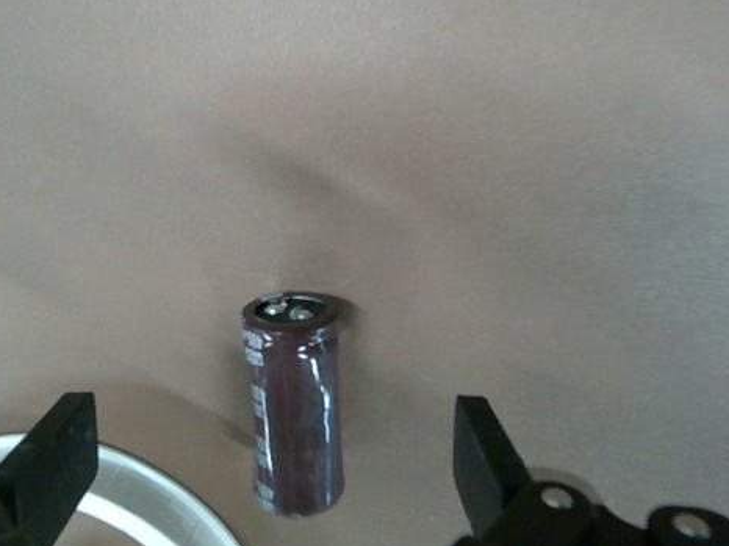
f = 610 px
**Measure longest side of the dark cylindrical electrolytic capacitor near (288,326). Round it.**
7 centimeters.

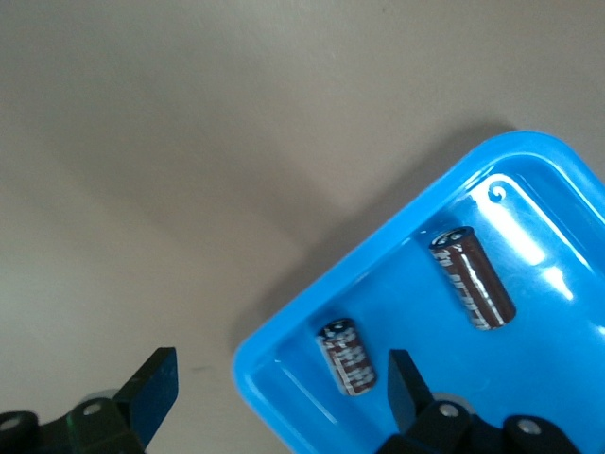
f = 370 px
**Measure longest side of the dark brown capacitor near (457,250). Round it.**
7 centimeters.

